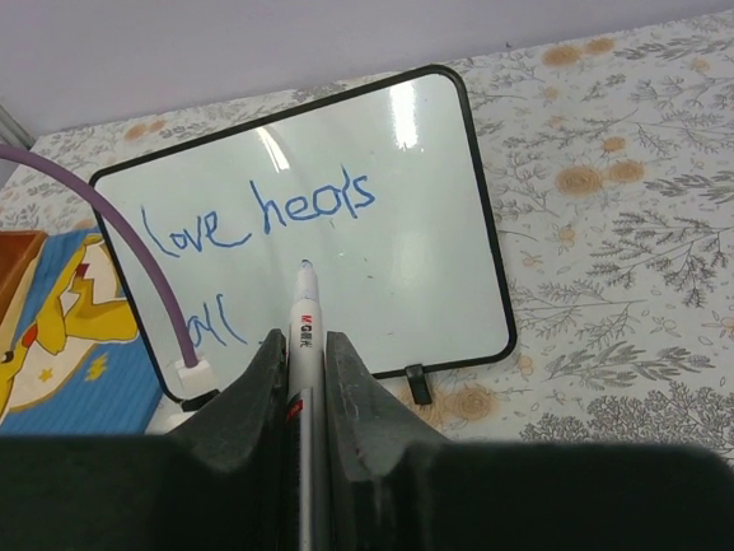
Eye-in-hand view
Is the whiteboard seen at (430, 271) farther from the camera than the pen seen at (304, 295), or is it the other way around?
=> whiteboard
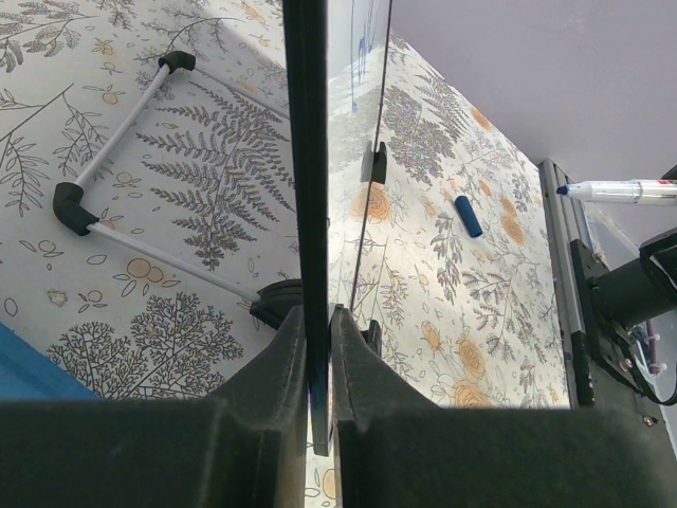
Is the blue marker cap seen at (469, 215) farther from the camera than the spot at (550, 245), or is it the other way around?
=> spot at (550, 245)
